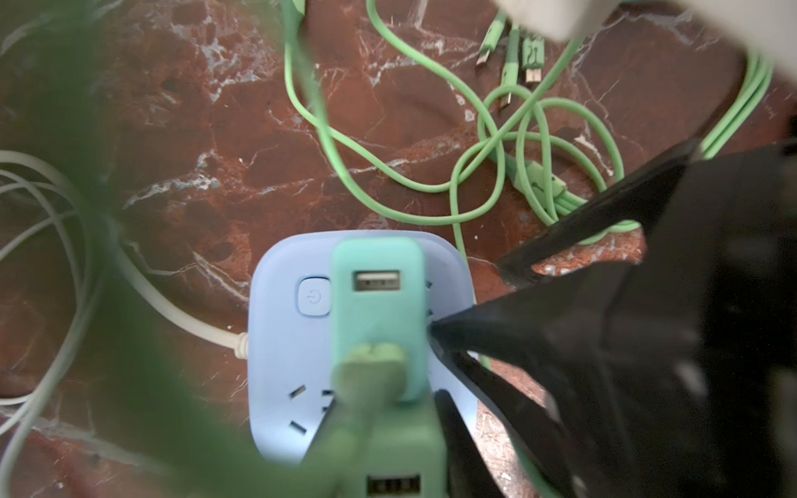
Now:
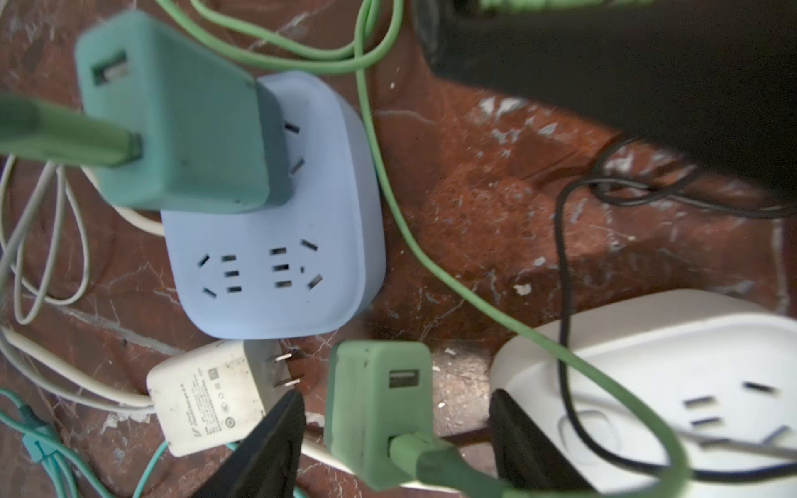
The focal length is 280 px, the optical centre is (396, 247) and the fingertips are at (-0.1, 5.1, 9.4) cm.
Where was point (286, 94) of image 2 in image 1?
[426, 256]
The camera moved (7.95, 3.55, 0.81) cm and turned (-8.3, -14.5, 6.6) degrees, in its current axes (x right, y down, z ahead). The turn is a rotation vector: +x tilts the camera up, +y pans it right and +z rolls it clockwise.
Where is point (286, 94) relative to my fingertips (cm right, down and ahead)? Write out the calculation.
In image 1: (426, 256)
Lens distortion: small
Corrected for the turn = (426, 256) rotated by (8.3, 14.5, -6.6) degrees = (500, 206)
Parallax in x = 500 − 286 = 214 px
Pixels from centre = 500 − 396 = 104 px
Depth = (focal length × move right − pixels from centre × move ahead) / parallax = (280 × 7.95 − 104 × 0.81) / 214 = (2226 − 84.24) / 214 = 2141.76 / 214 = 10.0 cm
Right of the camera ≈ -3.9 cm
Down from the camera ≈ -5.1 cm
Offset = (right, down, depth) − fingertips = (-3.9, -5.1, 10.0) − (-0.1, 5.1, 9.4) = (-3.8, -10.2, 0.6) cm
Between the fingers? no
